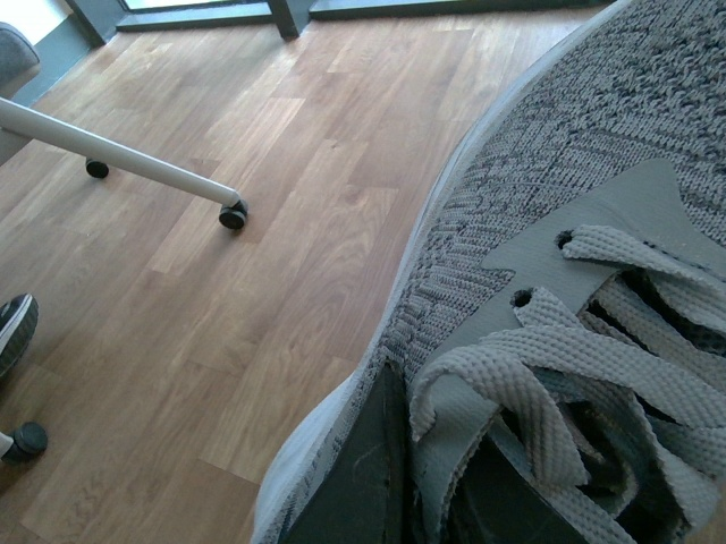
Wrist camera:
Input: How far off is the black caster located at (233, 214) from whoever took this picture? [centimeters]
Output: About 83.4 centimeters.
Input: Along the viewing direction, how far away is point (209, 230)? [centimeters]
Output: About 87.4 centimeters.
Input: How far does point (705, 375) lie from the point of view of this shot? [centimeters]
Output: About 8.0 centimeters.
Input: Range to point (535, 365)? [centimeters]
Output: About 7.3 centimeters.
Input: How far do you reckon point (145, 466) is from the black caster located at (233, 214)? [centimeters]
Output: About 43.7 centimeters.
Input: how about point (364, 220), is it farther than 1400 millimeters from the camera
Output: No.
